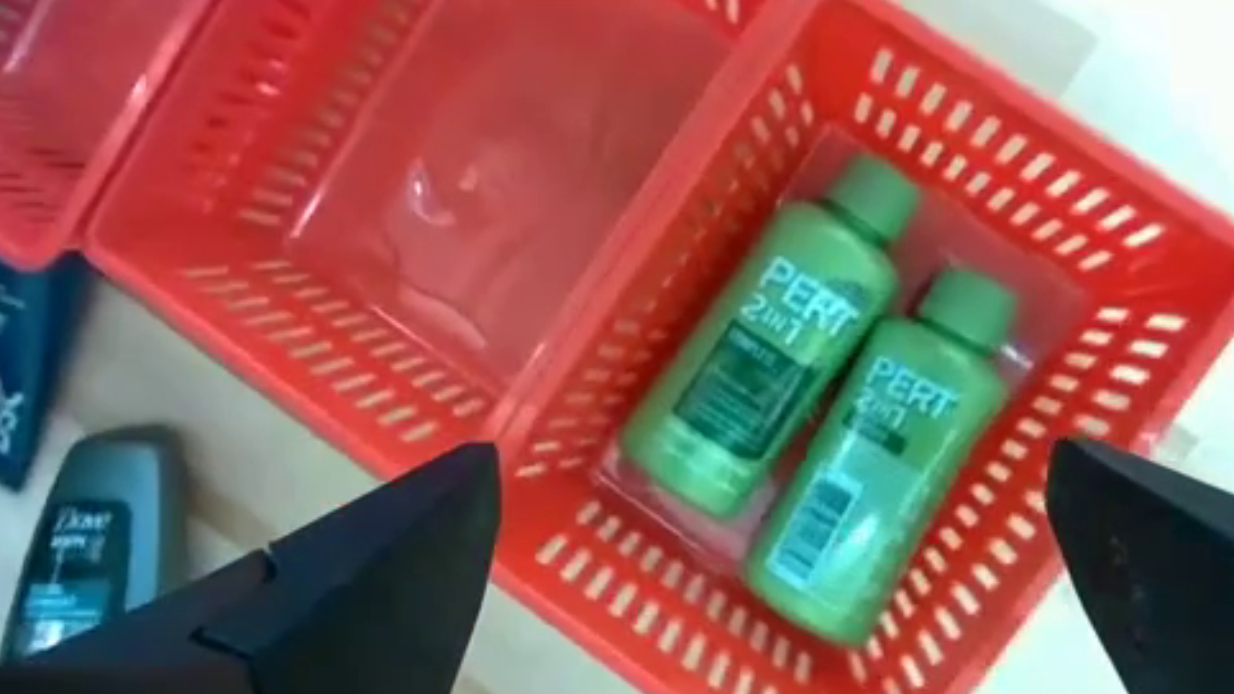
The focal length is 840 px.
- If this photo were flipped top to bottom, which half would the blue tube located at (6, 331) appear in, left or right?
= left
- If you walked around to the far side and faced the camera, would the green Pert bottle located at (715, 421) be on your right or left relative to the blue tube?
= left
